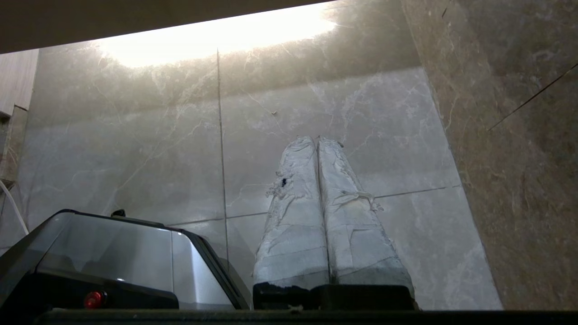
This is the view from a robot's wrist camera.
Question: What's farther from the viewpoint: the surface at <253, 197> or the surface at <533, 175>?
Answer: The surface at <253, 197>.

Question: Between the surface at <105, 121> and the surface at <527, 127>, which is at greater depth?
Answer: The surface at <105, 121>.

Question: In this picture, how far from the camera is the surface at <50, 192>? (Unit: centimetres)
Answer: 72.9 cm.

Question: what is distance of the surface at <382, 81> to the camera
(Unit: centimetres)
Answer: 75.0 cm.

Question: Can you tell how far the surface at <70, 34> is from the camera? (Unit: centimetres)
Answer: 59.7 cm.

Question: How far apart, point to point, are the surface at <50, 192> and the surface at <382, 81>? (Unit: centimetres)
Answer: 89.2 cm.

